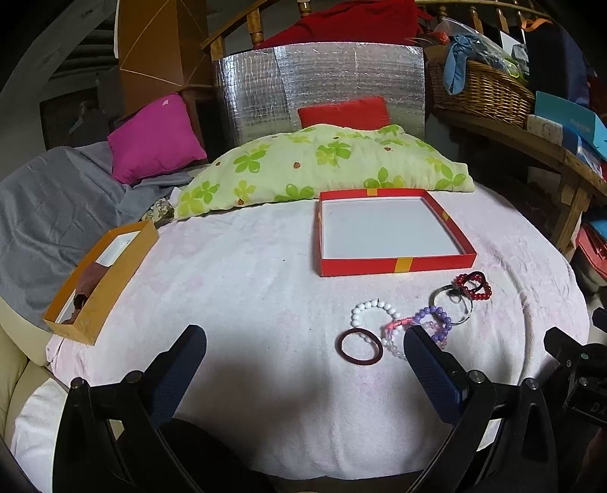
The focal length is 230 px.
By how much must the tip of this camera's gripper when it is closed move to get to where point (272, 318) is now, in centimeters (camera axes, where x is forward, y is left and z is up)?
(17.6, 4.1, -4.5)

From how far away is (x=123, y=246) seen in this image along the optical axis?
1.693 feet

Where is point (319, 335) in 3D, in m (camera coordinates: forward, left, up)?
(0.278, -0.021, -0.093)

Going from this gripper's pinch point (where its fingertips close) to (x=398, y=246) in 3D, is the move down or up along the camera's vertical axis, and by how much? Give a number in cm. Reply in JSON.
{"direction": "up", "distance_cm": 5.8}

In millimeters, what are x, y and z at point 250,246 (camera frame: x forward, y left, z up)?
(443, 101, 26)

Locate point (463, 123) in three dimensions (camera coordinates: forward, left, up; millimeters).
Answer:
(651, -644, 549)

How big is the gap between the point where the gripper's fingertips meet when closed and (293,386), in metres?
0.146

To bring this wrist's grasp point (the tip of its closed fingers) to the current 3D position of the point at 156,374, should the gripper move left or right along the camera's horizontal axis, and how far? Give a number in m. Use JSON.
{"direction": "left", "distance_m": 0.052}

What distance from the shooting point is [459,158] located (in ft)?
3.220

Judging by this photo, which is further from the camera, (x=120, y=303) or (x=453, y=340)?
(x=120, y=303)

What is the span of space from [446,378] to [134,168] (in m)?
0.960

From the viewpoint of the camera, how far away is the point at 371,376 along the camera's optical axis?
228 mm

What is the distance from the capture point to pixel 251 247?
0.440 metres

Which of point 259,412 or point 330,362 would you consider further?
point 330,362

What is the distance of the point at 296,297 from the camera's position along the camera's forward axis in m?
0.331

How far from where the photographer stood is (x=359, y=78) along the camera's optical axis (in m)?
0.819

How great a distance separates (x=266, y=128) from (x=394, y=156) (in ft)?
2.448

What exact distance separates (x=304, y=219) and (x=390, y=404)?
1.303 ft

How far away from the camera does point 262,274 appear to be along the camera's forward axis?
0.379 meters

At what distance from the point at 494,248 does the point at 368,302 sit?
315mm

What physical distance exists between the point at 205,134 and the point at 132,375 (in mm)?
1129

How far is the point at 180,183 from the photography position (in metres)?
0.714

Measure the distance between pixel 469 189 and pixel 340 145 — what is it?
42.0 centimetres

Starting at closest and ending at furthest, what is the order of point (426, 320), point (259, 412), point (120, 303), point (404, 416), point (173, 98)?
point (404, 416)
point (259, 412)
point (426, 320)
point (120, 303)
point (173, 98)

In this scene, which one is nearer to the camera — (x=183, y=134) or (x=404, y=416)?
(x=404, y=416)

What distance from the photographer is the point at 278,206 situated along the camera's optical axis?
582mm

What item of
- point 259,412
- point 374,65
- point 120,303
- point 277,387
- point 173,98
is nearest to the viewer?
point 259,412
